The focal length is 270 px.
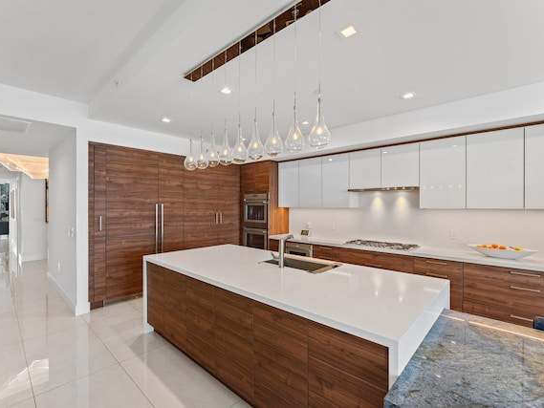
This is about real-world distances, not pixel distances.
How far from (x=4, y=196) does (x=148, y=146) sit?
14.5 meters

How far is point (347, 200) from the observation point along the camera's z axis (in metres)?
4.12

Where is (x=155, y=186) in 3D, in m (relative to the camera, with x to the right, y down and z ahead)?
(-1.83, -0.27, 4.16)

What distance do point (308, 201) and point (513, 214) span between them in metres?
2.63

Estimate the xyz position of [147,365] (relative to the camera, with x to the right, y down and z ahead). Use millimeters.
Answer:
(-1107, 1437, 2357)

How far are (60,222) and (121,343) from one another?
2555mm

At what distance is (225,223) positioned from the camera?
16.9 ft

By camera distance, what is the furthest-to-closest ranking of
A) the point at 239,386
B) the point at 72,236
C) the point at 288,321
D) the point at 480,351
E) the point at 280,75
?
the point at 72,236 > the point at 280,75 > the point at 239,386 > the point at 288,321 > the point at 480,351

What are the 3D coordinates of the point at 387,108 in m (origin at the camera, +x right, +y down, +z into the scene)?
(1.38, -1.14, 3.18)

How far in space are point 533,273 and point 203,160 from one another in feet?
10.9

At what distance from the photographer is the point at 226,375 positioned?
1.98 meters

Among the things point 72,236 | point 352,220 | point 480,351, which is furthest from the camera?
point 352,220

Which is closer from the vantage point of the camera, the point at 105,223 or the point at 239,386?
the point at 239,386

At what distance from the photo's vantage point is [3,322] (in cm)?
318

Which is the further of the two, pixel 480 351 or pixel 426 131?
pixel 426 131

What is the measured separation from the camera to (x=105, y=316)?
338 cm

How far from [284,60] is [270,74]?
244 mm

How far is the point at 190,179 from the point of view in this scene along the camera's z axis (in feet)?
15.1

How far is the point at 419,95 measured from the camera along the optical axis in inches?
110

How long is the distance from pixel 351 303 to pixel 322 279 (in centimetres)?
48

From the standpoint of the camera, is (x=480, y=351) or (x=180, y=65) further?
(x=180, y=65)

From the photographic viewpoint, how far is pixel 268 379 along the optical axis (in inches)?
65.4

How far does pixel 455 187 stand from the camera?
317cm
